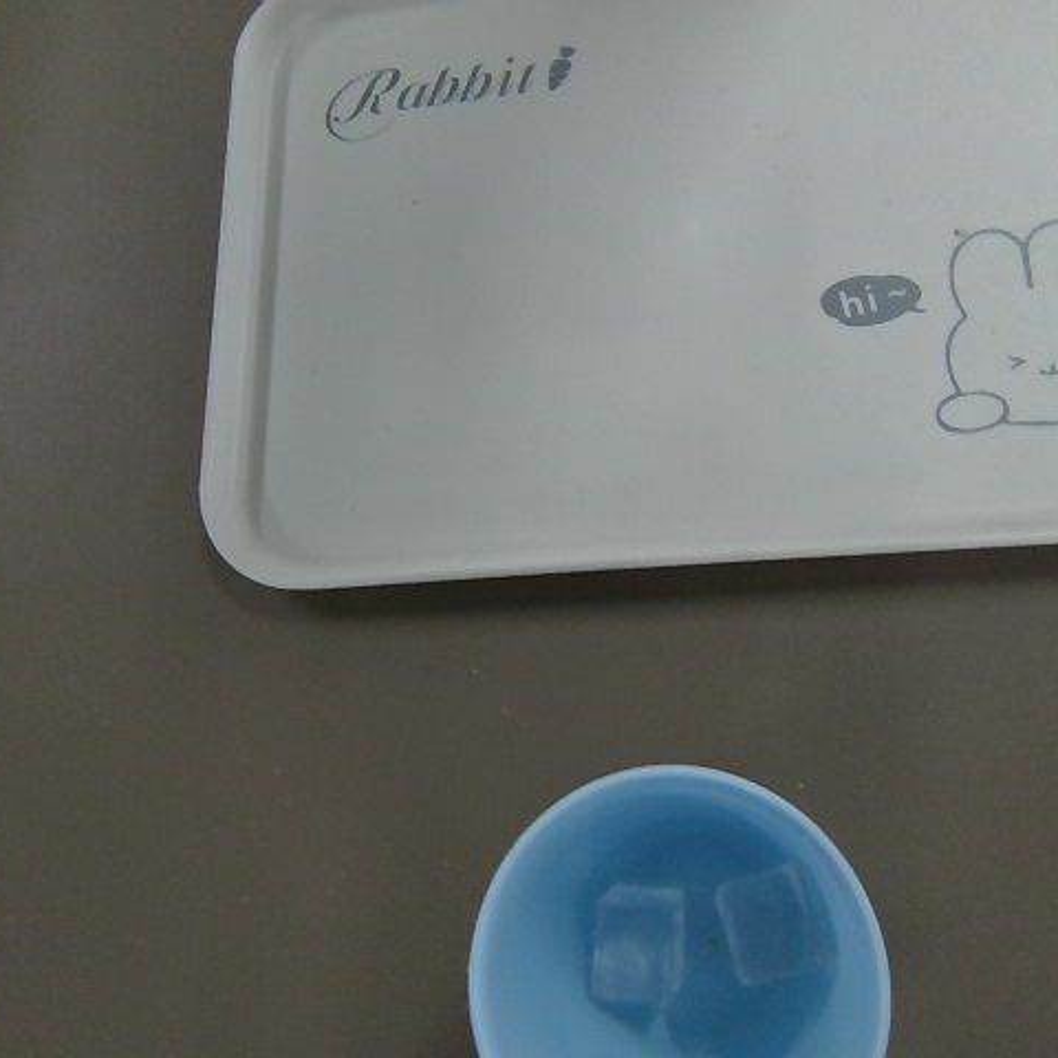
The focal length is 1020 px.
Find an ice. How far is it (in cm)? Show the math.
Pixel: (638, 948)
Edges: (634, 1006), (643, 888)
Size in the image = sqrt((643 - 634)^2 + (1006 - 888)^2) = 118 px
Physical size ≈ 2.8 cm
Distance = focal length * physical size / size in the image = 1020 * 2.8 / 118 = 24.2 cm
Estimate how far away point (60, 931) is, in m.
0.29
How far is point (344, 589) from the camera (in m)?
0.30
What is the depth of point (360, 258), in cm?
33.4
